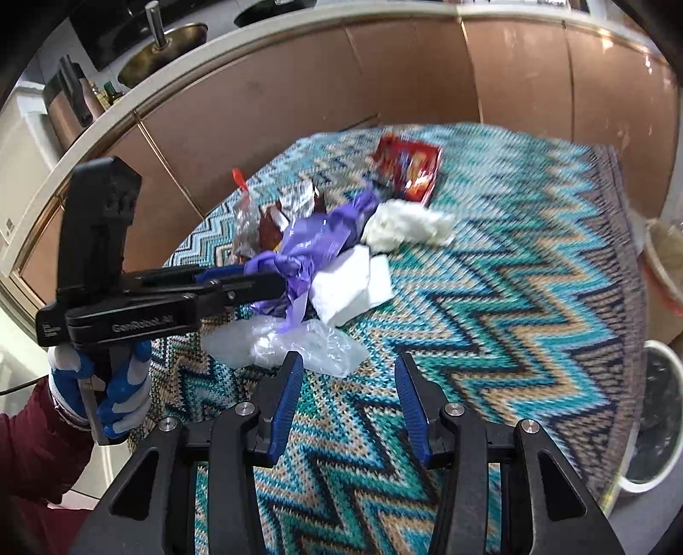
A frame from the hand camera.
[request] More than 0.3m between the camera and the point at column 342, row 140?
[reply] yes
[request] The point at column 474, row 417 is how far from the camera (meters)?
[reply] approx. 0.072m
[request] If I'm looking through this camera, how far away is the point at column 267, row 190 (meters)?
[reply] approx. 0.389m
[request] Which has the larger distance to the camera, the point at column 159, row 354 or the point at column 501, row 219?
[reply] the point at column 159, row 354
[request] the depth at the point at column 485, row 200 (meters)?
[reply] approx. 0.216m
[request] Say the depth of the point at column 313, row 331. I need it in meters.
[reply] approx. 0.166m
